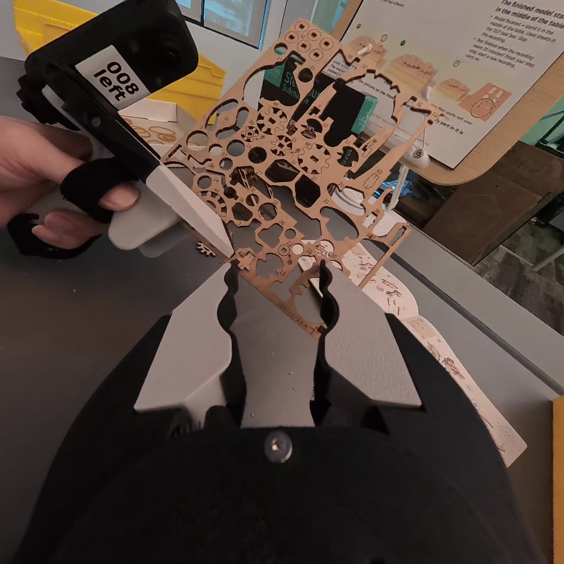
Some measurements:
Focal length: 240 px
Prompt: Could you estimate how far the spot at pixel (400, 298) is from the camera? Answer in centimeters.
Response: Maybe 30.6 cm.

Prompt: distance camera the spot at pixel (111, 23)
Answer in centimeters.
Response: 15.2 cm from the camera.

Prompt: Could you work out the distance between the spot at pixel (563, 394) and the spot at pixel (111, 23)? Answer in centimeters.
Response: Estimated: 54.3 cm.

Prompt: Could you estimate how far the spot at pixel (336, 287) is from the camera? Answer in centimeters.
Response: Around 10.7 cm.

